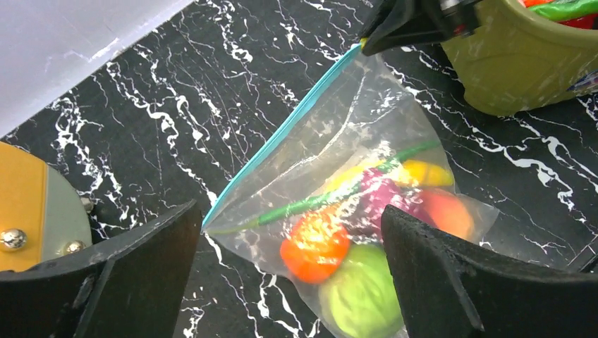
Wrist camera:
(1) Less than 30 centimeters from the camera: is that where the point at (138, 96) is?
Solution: no
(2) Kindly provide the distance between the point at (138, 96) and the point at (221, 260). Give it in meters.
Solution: 0.321 meters
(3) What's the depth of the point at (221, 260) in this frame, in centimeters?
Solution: 39.8 centimeters
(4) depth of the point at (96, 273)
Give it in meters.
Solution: 0.073 meters
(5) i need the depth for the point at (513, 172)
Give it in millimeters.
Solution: 380 millimeters
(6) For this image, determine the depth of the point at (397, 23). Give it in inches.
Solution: 9.5 inches
